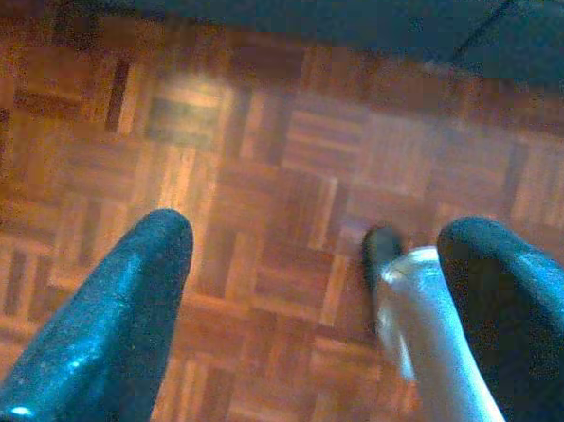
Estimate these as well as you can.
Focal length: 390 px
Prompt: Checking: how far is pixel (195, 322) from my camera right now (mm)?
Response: Approximately 685 millimetres.

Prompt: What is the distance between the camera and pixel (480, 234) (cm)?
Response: It's about 9 centimetres away.

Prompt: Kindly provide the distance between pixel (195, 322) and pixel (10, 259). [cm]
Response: Somewhere around 36 centimetres.

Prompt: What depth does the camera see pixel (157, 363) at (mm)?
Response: Roughly 75 millimetres from the viewpoint.

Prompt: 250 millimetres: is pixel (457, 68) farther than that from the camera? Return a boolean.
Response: True

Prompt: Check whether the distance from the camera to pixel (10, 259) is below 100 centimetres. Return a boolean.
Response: True

